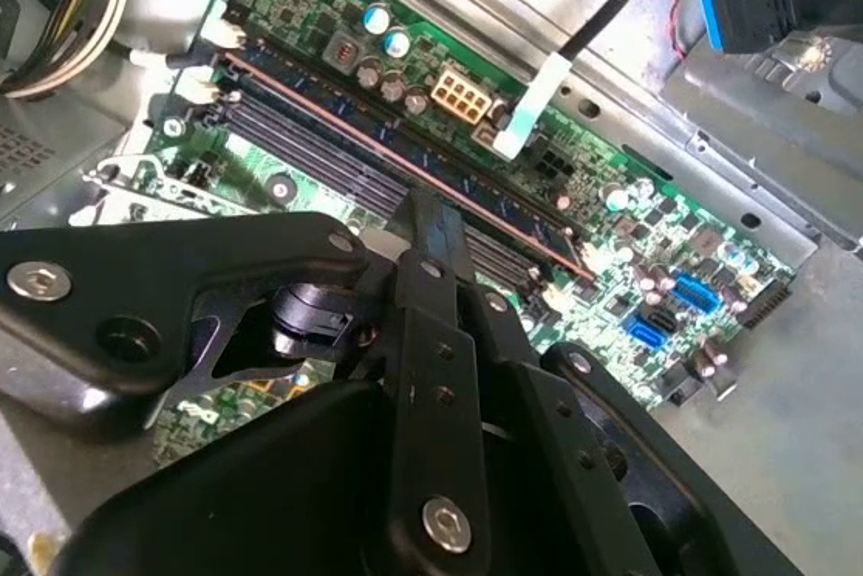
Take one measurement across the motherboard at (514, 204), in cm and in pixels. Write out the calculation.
True span ≈ 23.4 cm
Opposite edges: (208, 69), (766, 315)
Span in pixels = √((766 − 208)² + (315 − 69)²) = 610 px
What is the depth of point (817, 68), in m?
0.149
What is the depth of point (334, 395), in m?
0.084
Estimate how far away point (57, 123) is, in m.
0.204
